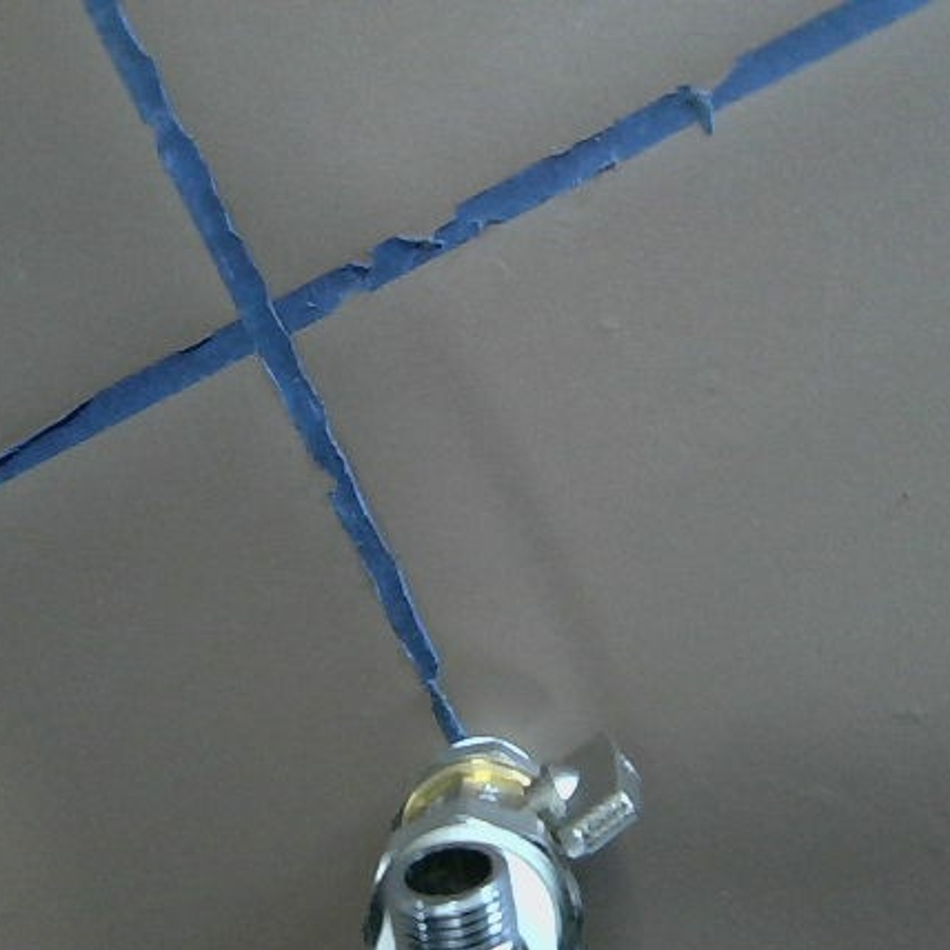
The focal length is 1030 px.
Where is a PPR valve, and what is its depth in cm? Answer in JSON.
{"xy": [478, 904], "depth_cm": 17.5}
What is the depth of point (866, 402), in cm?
26.2
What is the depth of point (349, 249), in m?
0.27
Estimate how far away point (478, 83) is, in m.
0.27
